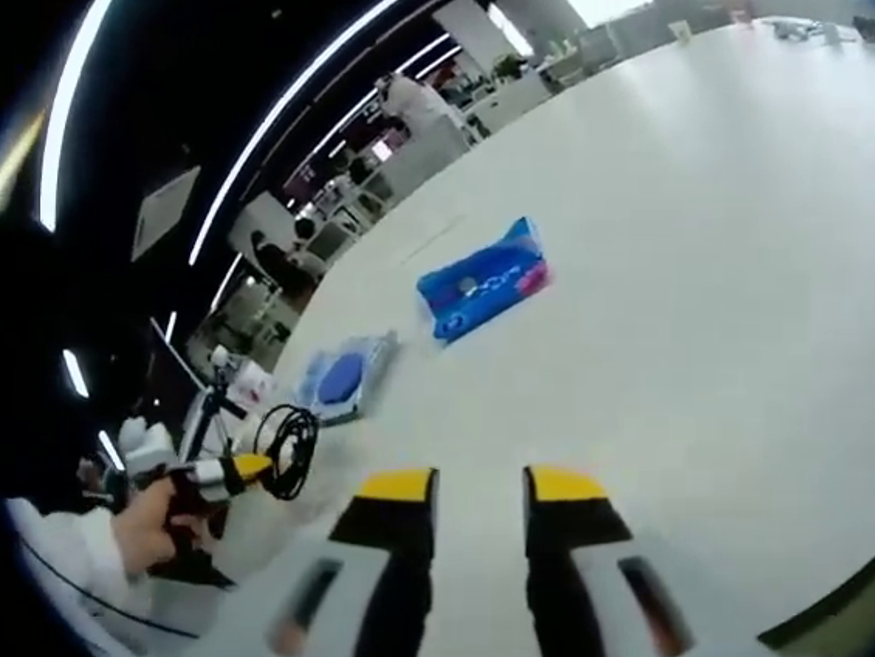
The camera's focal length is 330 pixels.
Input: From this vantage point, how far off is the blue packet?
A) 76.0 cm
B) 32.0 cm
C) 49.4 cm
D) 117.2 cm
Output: B
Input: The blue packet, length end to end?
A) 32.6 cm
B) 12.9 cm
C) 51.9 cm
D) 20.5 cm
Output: B
